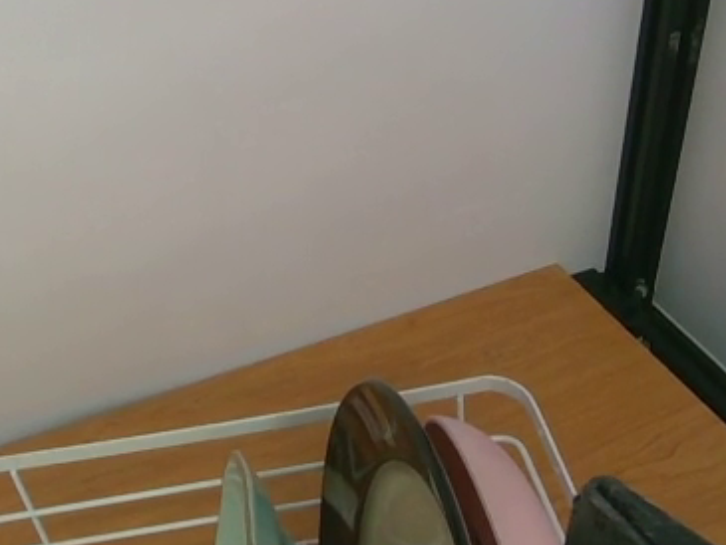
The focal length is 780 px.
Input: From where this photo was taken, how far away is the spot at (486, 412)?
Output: Maybe 0.552 m.
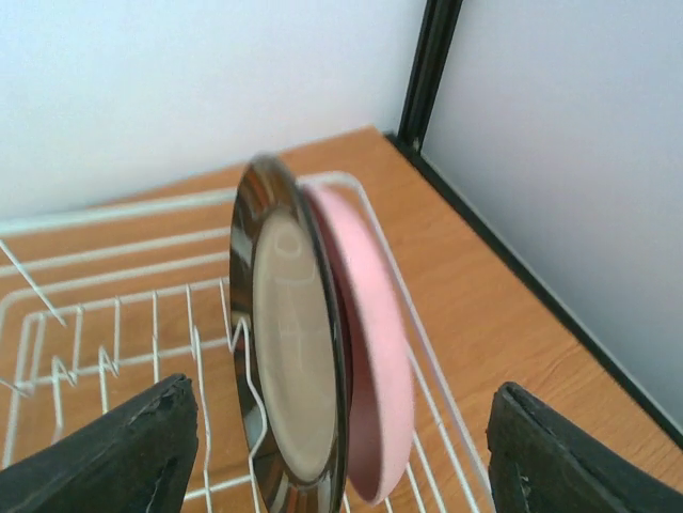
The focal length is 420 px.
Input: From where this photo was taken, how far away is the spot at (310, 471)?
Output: Maybe 0.231 m.
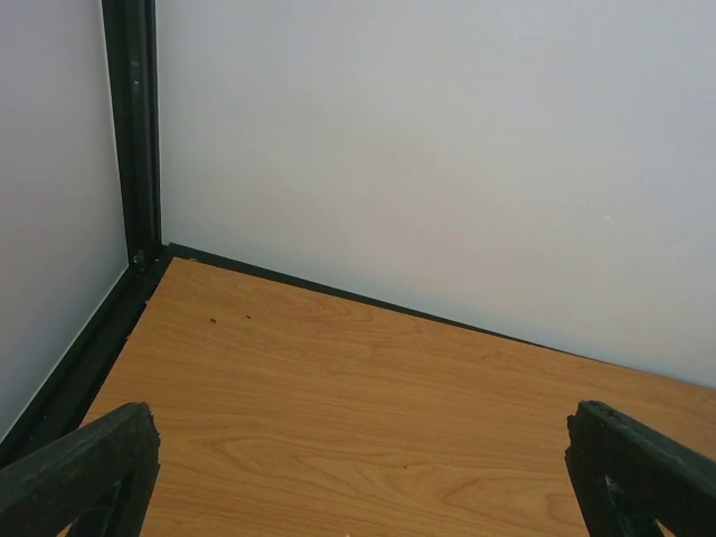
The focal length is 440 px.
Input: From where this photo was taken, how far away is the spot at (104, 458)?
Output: Maybe 0.076 m.
